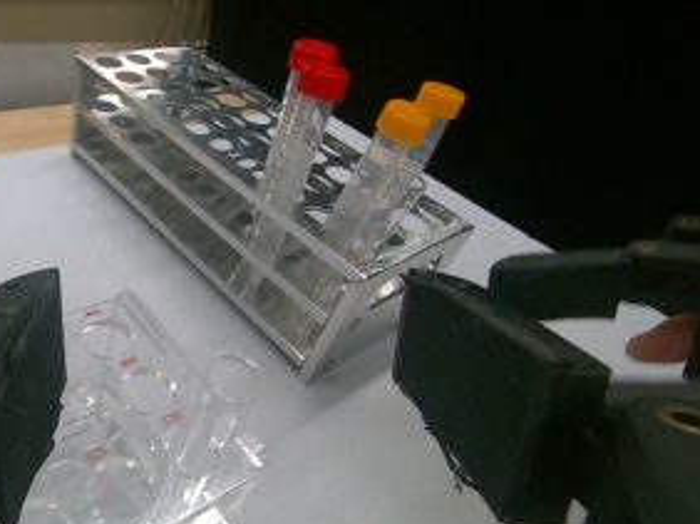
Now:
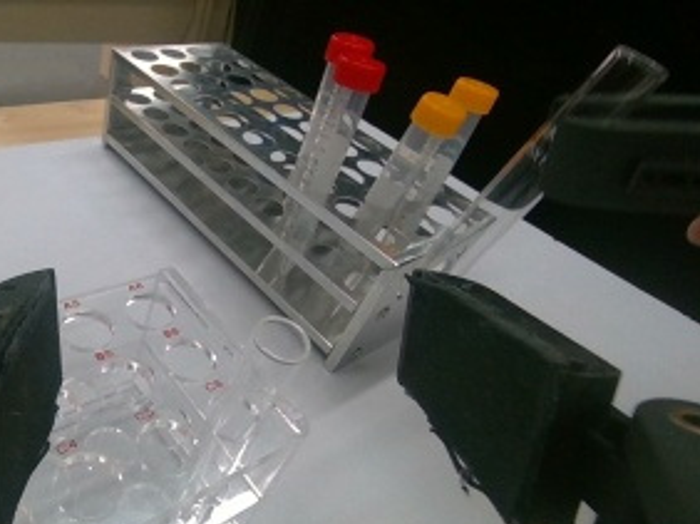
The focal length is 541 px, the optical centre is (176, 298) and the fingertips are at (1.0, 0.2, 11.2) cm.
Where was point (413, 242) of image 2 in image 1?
[382, 252]
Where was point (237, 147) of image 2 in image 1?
[202, 157]
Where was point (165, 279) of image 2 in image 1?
[123, 303]
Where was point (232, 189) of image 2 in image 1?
[200, 199]
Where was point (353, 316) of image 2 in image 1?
[324, 329]
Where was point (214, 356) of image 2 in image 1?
[173, 385]
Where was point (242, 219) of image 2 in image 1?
[210, 230]
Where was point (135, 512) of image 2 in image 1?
out of view
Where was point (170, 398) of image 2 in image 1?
[127, 432]
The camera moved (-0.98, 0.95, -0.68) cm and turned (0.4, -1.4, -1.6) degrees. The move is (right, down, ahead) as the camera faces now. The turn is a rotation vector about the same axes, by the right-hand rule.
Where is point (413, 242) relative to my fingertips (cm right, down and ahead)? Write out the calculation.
In image 1: (382, 252)
Lens distortion: small
Without the rotation = (382, 252) rotated by (-0.4, 1.4, 1.6) degrees = (398, 261)
Shift in y = 261 - 242 = 19 px
Pixels from centre = 261 - 298 = -37 px
Depth = (focal length * move down - pixels from centre * move ahead) / shift = (541 * 0.95 - (-37) * (-0.68)) / 19 = (513.95 - 25.16) / 19 = 488.79 / 19 = 25.7 cm
Right of the camera = (x - centre x) * depth / focal length = (413 - 176) * 25.7 / 541 = 11.3 cm
Down from the camera = (y - centre y) * depth / focal length = (242 - 298) * 25.7 / 541 = -2.7 cm
From the fingertips = (right, down, depth) - fingertips = (11.3, -2.7, 25.7) - (1.0, 0.2, 11.2) = (10.3, -2.9, 14.5) cm
If I closed now, would that point be between the fingertips? no
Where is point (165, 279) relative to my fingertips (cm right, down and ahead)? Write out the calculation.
In image 1: (123, 303)
Lens distortion: small
Without the rotation = (123, 303) rotated by (-0.4, 1.4, 1.6) degrees = (136, 305)
Shift in x = 136 - 165 = -29 px
Pixels from centre = 136 - 176 = -40 px
Depth = (focal length * move right - pixels from centre * move ahead) / shift = (541 * (-0.98) - (-40) * (-0.68)) / (-29) = (-530.18 - 27.2) / (-29) = -557.38 / (-29) = 19.2 cm
Right of the camera = (x - centre x) * depth / focal length = (165 - 176) * 19.2 / 541 = -0.4 cm
Down from the camera = (y - centre y) * depth / focal length = (279 - 298) * 19.2 / 541 = -0.7 cm
From the fingertips = (right, down, depth) - fingertips = (-0.4, -0.7, 19.2) - (1.0, 0.2, 11.2) = (-1.4, -0.9, 8.0) cm
If I closed now, would that point be between the fingertips? no
